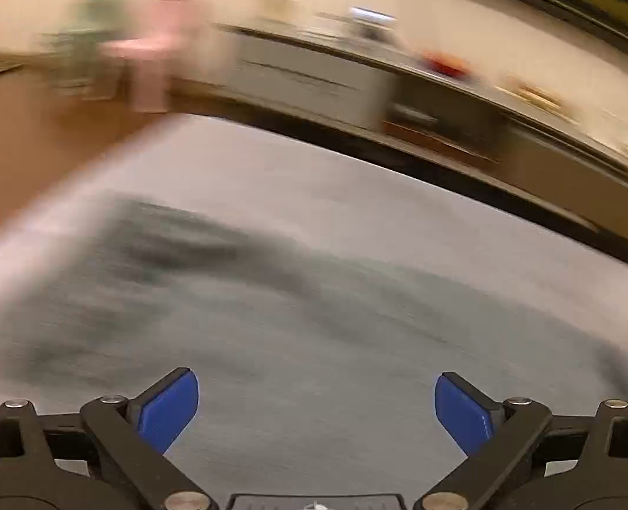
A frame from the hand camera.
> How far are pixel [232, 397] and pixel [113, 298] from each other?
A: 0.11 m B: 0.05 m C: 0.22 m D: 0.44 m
A
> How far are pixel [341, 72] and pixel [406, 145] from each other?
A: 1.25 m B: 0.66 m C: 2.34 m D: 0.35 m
D
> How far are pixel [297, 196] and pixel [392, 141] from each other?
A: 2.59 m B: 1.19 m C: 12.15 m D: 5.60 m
B
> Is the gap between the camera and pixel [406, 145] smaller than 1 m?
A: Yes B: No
B
